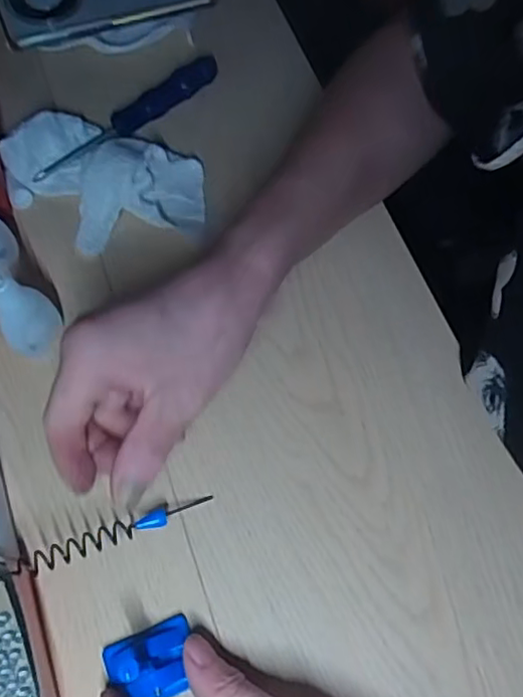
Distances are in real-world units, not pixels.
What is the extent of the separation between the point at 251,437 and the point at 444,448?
11.2 cm

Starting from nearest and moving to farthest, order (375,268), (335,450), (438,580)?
1. (438,580)
2. (335,450)
3. (375,268)

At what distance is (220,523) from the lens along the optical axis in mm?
340

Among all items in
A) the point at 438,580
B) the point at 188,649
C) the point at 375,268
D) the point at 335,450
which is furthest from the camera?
the point at 375,268

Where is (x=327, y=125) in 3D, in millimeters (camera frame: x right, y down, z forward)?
(39, -130, 374)

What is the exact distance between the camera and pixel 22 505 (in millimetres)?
352

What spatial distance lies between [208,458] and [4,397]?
13.3 cm

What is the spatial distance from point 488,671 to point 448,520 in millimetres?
78

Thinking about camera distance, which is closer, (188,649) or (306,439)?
(188,649)

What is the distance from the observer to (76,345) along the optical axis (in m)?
0.285

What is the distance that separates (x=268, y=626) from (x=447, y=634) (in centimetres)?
9.4

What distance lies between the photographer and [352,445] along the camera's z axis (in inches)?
14.19

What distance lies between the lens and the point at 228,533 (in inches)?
13.29

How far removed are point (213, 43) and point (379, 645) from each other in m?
0.447

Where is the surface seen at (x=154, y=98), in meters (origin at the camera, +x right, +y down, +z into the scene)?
(-0.075, -0.176, 0.459)

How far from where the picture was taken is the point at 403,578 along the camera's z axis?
0.325m

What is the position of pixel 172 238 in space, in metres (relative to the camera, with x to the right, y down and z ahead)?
(-0.058, -0.071, 0.419)

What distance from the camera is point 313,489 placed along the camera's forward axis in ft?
1.147

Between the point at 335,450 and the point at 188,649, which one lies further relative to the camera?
the point at 335,450

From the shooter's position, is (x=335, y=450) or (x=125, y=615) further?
(x=335, y=450)

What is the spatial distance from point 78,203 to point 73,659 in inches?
11.30

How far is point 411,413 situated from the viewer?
0.367 meters

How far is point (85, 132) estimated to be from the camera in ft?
1.485
